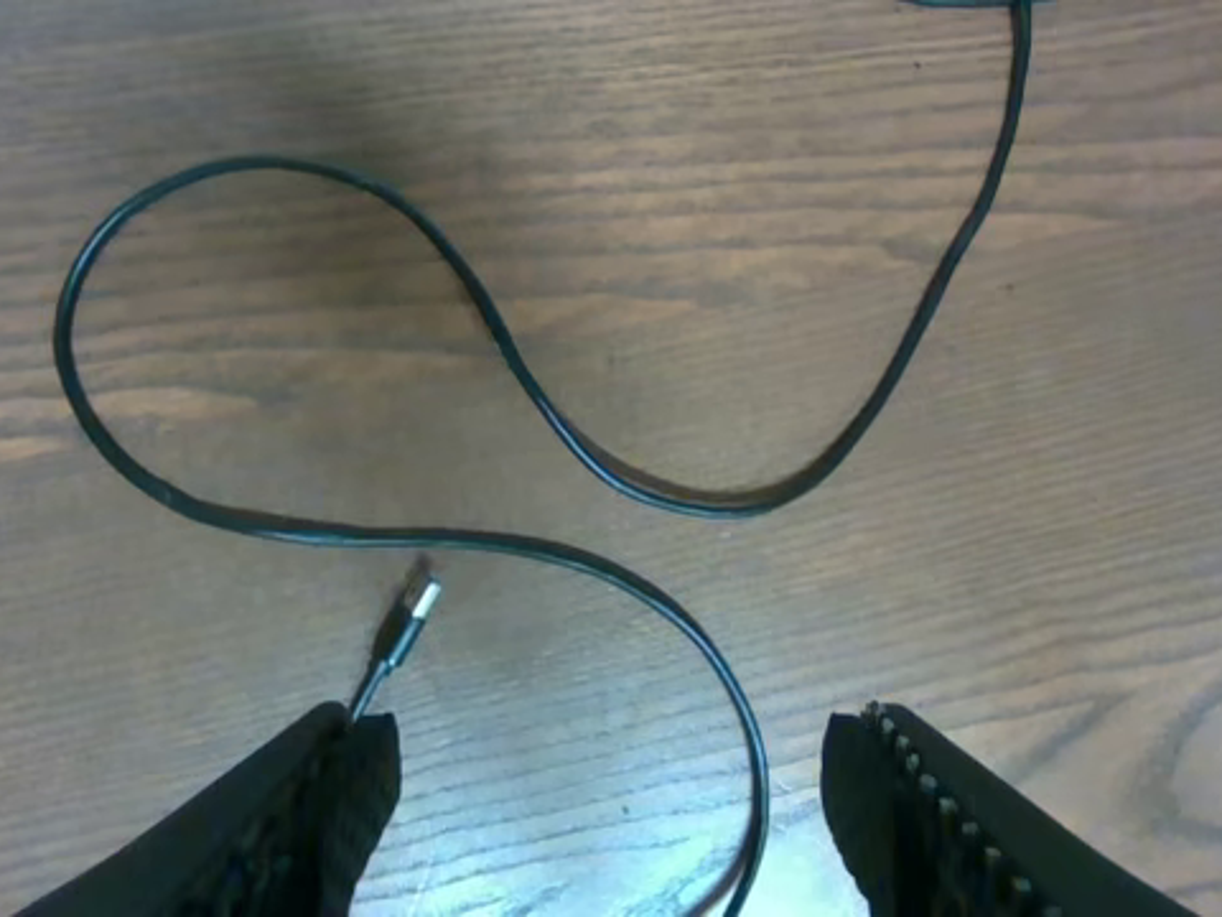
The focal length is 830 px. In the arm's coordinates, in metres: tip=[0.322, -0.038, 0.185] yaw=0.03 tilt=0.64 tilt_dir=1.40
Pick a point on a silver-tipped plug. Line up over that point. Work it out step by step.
Silver-tipped plug: pixel (418, 607)
Going straight down, the gripper lands at: (526, 652)
Error right in the image ≈ -0.037 m
Error up in the image ≈ 0.015 m
Image right, in the arm's axes = (cos(yaw), sin(yaw)) = (cos(0.03), sin(0.03)) = (1.000, 0.030)
Image up, in the arm's axes = (-sin(yaw), cos(yaw)) = (-0.030, 1.000)
Move = error right · image right + error up · image up = -0.037 · (1.000, 0.030) + 0.015 · (-0.030, 1.000) = (-0.037, 0.014) m
Goal = tip + move = (0.322, -0.038) + (-0.037, 0.014) = (0.285, -0.024) m
Distance to move = √((-0.037)² + 0.014²) = 0.040 m
Already lined up (within 0.02 m)? 0.040 ≥ 0.02, so no
